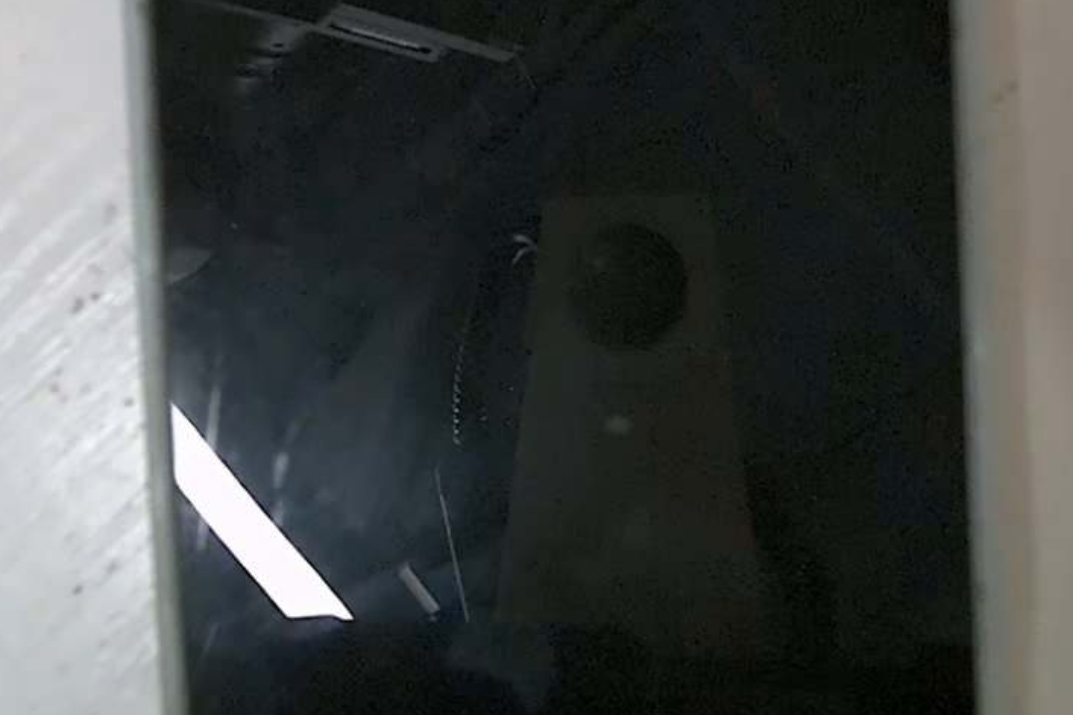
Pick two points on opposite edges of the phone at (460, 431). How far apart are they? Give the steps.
True size ≈ 7.5 cm
Edge pixels: (154, 442), (967, 414)
Apparent size = sqrt((967 - 154)^2 + (442 - 414)^2) = 813 px
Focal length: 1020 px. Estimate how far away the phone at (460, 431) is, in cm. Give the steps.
Distance = focal length * true size / apparent size = 1020 * 7.5 / 813 = 9.4 cm
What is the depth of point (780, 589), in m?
0.093
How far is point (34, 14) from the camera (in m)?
0.100
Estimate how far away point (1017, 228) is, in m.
0.098
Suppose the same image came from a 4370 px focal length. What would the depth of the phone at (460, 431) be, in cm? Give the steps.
Distance = focal length * true size / apparent size = 4370 * 7.5 / 813 = 40.3 cm
